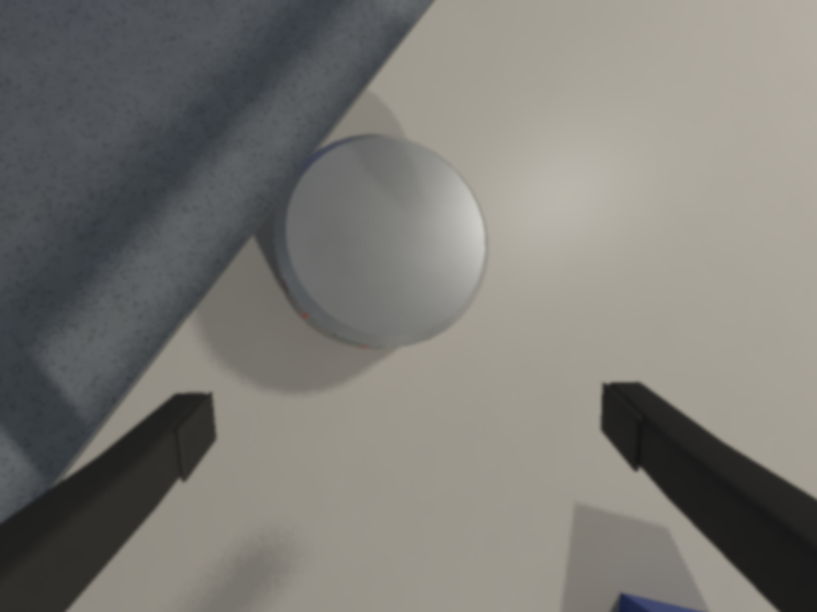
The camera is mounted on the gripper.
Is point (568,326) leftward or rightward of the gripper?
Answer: Right.
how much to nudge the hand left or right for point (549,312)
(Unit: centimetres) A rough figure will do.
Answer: Right: 7 centimetres.
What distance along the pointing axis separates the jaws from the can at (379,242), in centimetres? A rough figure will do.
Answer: 5 centimetres.
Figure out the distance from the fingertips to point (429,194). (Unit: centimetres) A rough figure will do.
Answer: 9 centimetres.
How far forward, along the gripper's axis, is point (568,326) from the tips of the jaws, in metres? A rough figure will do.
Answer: 0.10 metres.
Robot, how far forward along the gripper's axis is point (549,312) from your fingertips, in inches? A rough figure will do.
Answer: 4 inches.
